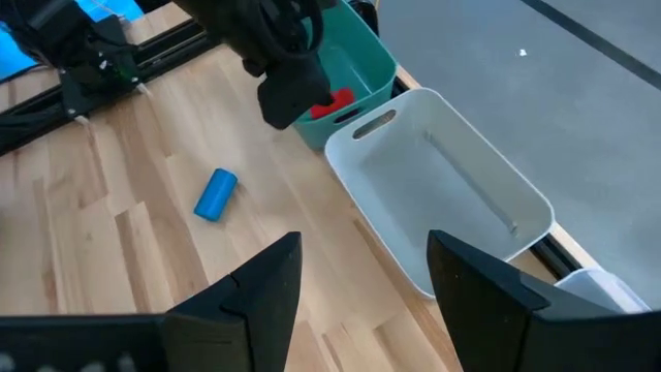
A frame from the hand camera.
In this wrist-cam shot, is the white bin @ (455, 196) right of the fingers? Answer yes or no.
yes

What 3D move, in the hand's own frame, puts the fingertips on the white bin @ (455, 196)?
right 12.7 cm / down 9.2 cm / forward 26.4 cm

